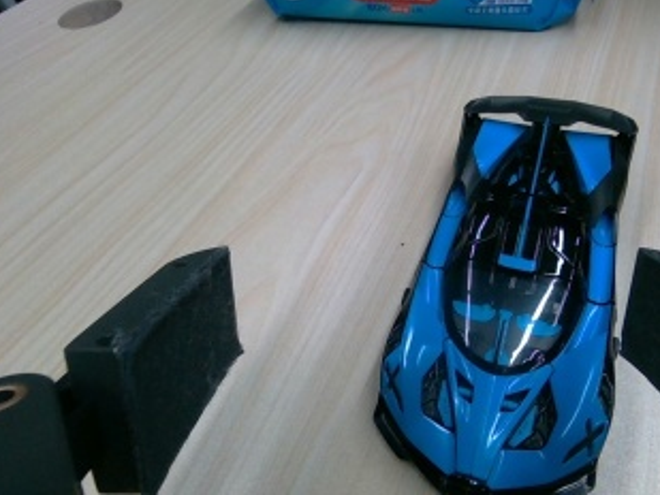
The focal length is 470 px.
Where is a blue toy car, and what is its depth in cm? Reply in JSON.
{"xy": [494, 414], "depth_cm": 13.0}
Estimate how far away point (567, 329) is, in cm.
14.1
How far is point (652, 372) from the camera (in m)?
0.090
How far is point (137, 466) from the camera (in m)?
0.062
